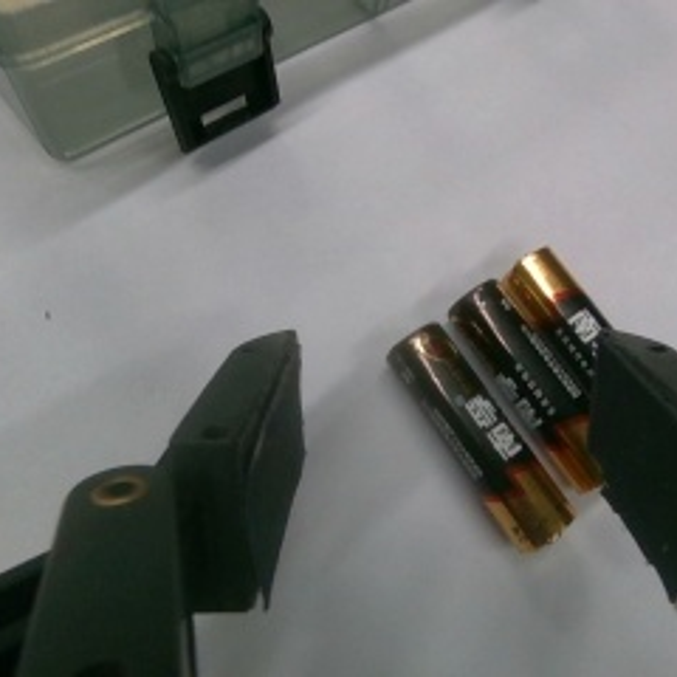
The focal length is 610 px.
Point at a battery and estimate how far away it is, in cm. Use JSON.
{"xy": [528, 509], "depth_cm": 12.3}
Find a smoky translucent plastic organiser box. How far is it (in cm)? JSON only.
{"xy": [60, 49], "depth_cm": 10.9}
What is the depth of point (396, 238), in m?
0.153
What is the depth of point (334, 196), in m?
0.153
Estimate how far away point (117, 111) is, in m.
0.133
